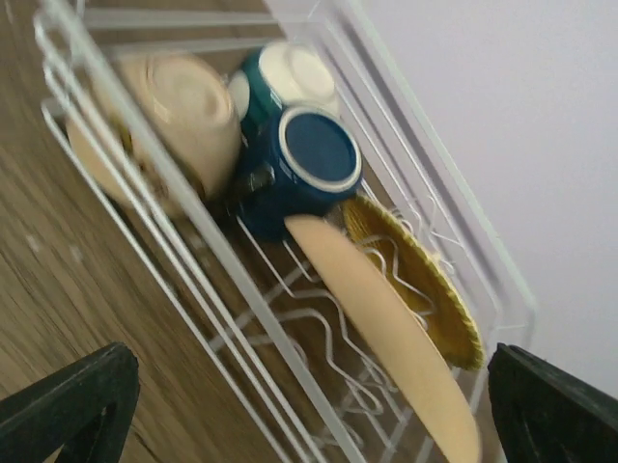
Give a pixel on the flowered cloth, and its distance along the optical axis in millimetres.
I can't find the flowered cloth in this picture.

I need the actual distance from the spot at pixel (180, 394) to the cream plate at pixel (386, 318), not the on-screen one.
Somewhere around 155 mm.

